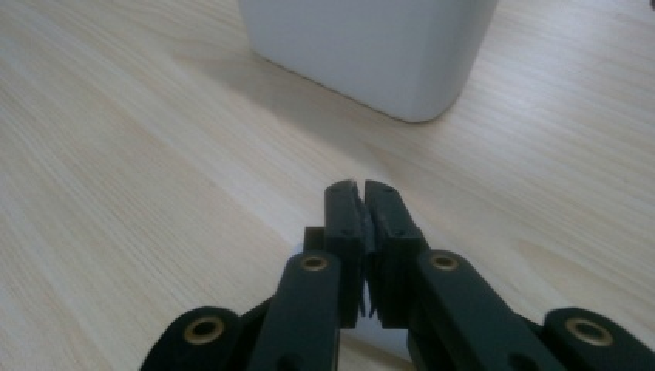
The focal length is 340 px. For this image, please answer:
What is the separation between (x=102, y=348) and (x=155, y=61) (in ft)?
0.612

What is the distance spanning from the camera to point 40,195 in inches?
6.95

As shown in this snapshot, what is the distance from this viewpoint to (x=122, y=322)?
140mm

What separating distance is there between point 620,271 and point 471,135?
0.091m

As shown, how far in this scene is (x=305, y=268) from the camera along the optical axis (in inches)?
2.73

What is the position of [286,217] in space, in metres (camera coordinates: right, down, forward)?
(-0.019, 0.015, 0.164)

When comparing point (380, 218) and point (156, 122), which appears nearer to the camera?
point (380, 218)

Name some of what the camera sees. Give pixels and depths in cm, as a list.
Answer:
- white bin (371, 47): 16.3 cm

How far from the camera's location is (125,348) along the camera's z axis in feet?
0.441

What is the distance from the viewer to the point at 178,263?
15.3 cm

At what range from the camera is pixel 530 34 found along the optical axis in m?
0.236

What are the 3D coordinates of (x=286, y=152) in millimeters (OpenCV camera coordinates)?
(-22, -19, 186)

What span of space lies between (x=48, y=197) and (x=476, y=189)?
0.222 m

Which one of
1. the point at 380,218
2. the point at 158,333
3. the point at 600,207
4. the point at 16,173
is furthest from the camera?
the point at 16,173

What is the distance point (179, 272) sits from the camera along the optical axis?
151mm

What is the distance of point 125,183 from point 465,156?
7.20 inches

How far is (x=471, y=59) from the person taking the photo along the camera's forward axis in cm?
18.1

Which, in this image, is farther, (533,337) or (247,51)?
(247,51)
